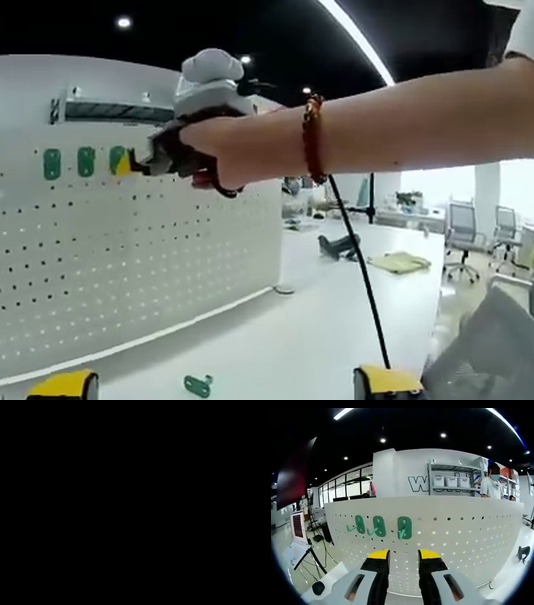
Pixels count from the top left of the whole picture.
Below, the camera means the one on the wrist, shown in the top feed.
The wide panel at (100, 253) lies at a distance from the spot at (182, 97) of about 25.9 centimetres.
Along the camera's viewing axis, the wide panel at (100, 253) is 34.4 centimetres out.
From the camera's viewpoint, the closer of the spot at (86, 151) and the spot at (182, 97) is the spot at (182, 97).
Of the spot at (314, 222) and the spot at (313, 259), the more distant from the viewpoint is the spot at (314, 222).
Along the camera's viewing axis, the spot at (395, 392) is 7.4 centimetres out.
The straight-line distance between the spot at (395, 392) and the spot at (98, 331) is 42.9 centimetres.
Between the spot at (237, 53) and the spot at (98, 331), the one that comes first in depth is the spot at (98, 331).
